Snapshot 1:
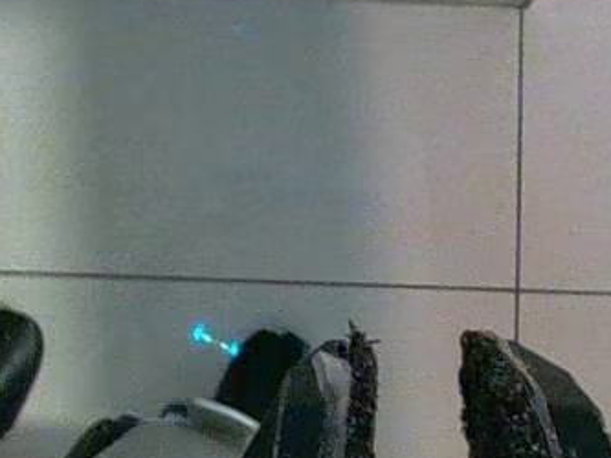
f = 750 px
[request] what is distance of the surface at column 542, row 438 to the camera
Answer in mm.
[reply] 79
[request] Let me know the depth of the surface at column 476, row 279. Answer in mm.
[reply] 661
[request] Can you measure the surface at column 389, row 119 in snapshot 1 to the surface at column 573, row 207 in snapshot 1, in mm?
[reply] 187
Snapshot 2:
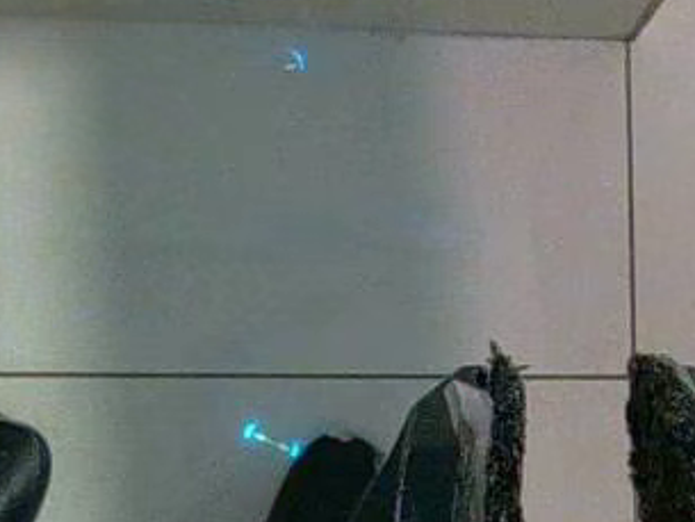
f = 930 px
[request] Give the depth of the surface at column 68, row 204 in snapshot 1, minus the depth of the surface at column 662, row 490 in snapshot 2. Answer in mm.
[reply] 577
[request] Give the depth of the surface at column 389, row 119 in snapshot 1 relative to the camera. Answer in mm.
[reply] 676
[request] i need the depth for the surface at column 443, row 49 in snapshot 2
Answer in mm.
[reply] 707
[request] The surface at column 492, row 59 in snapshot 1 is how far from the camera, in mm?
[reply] 685
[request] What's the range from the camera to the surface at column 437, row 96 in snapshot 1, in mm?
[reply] 680
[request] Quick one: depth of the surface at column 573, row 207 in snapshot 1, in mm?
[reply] 671
